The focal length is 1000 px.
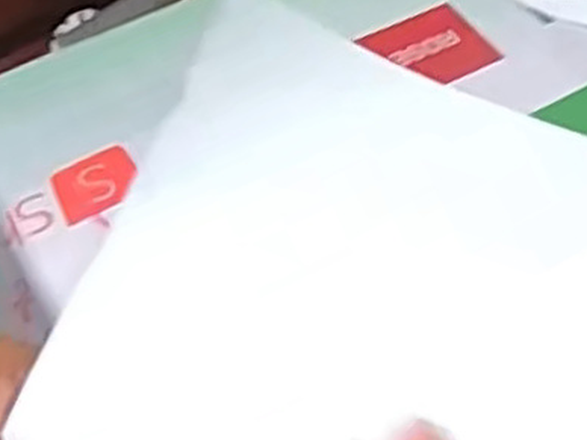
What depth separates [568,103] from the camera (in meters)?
0.409

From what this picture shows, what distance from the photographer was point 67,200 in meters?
0.393

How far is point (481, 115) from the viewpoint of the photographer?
1.112ft

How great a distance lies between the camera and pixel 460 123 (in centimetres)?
33.8

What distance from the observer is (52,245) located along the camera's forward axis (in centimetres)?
38.4

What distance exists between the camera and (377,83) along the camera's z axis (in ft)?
1.106

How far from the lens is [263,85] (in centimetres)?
33.0

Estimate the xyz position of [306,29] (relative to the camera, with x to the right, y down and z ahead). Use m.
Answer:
(0.005, -0.066, 0.338)

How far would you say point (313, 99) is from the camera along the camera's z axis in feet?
1.092

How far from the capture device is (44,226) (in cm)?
38.6
